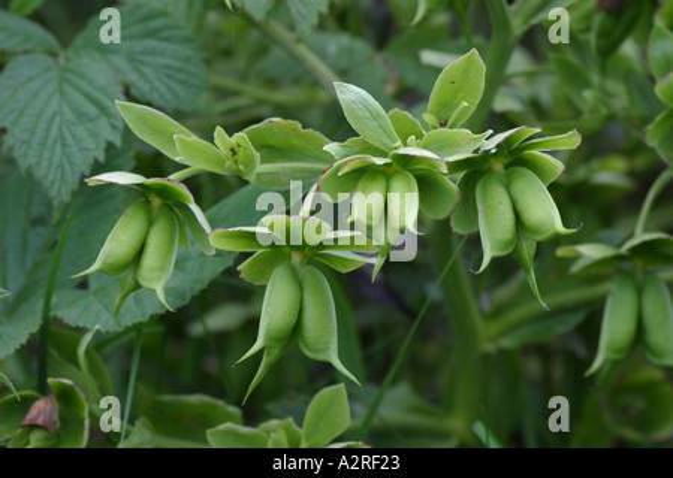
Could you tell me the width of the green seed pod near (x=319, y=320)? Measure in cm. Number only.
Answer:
0.8
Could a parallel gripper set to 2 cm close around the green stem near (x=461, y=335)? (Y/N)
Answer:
Y
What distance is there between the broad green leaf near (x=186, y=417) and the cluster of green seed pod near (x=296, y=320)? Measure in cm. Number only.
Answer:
7.3
